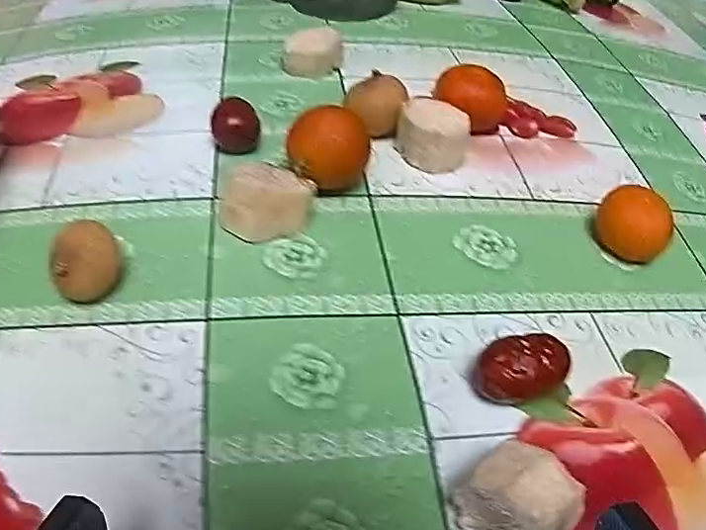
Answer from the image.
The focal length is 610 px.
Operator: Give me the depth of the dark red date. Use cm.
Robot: 16.0 cm
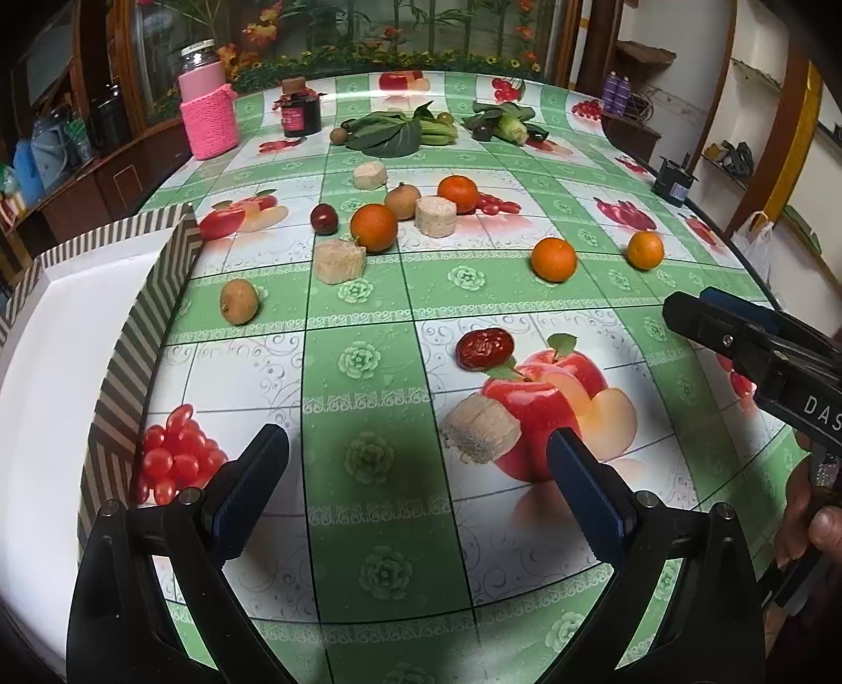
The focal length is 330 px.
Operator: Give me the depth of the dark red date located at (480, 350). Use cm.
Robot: 14.6 cm
